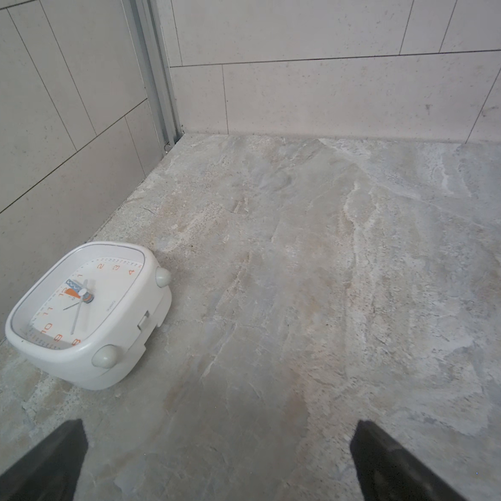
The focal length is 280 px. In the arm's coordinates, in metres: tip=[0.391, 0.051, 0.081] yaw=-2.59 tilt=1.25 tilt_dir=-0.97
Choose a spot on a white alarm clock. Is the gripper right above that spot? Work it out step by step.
White alarm clock: at (84, 313)
Where the gripper would land: (234, 484)
Offset right in the image ≈ -0.089 m
Offset up in the image ≈ 0.082 m
Image right, in the arm's axes = (cos(yaw), sin(yaw)) = (cos(-2.59), sin(-2.59)) = (-0.852, -0.524)
Image up, in the arm's axes = (-sin(yaw), cos(yaw)) = (0.524, -0.852)
Move = offset right × image right + offset up × image up = -0.089 × (-0.852, -0.524) + 0.082 × (0.524, -0.852) = (0.119, -0.023) m
New position = tip + move = (0.391, 0.051) + (0.119, -0.023) = (0.510, 0.028) m
Distance to move = √(0.119² + (-0.023)²) = 0.121 m
Lined up (within 0.02 m)? 0.121 ≥ 0.02, so no
